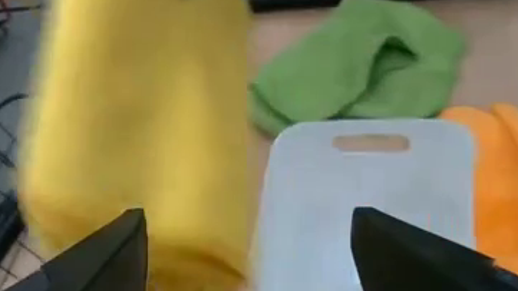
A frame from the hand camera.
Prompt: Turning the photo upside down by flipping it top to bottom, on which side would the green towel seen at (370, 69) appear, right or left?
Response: right

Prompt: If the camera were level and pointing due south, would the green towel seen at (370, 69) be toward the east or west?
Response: west

